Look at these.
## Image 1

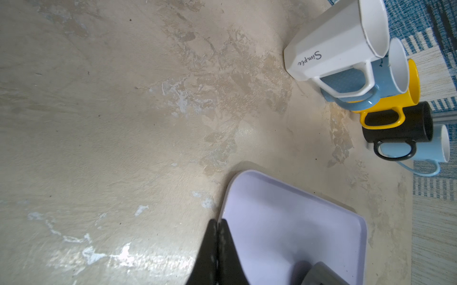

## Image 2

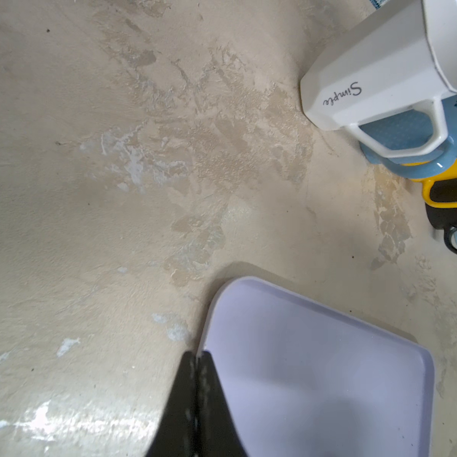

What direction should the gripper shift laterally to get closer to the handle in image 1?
right
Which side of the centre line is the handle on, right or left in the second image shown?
right
